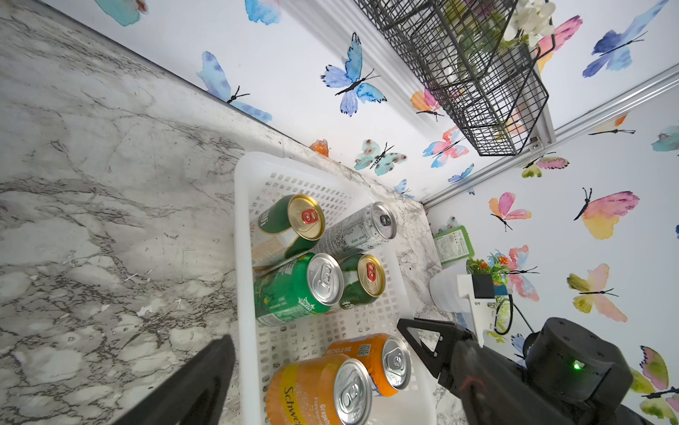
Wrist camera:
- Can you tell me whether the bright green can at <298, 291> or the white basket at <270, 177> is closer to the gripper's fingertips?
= bright green can
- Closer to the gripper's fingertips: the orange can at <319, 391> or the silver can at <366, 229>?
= orange can
